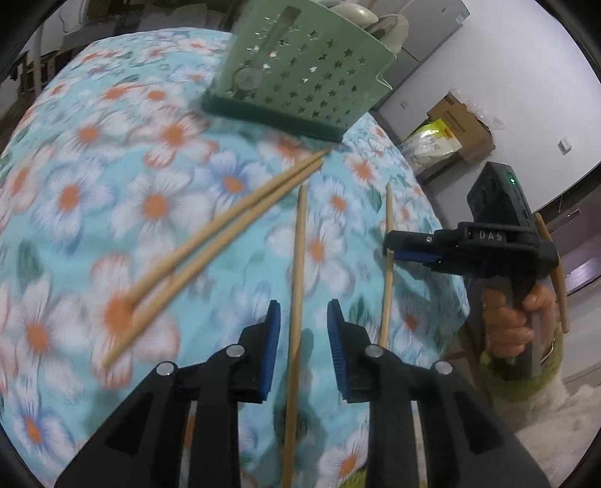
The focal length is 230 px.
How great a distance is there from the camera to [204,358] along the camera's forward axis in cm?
10.3

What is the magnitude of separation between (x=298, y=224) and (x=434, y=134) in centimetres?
155.4

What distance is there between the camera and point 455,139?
3.678ft

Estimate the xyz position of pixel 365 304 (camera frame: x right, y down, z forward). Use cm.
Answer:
(5.1, 4.0, 17.2)

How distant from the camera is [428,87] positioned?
1.448 meters

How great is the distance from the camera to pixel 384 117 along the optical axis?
195.4cm

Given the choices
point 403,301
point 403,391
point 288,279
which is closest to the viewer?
point 403,391

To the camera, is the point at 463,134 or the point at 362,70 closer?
the point at 362,70

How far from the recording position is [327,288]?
0.160 metres

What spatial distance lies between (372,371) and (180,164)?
0.535 ft

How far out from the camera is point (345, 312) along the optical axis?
6.28 inches

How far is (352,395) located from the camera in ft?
0.212

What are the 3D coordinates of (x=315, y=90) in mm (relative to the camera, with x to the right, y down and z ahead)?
(15, -157, 183)

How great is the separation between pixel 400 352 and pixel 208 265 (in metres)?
0.165

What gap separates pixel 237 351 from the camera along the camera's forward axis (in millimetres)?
77

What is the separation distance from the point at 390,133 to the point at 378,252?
6.901 feet

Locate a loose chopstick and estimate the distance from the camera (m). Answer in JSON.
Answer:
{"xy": [297, 263], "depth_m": 0.154}

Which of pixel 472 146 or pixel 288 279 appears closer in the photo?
pixel 288 279
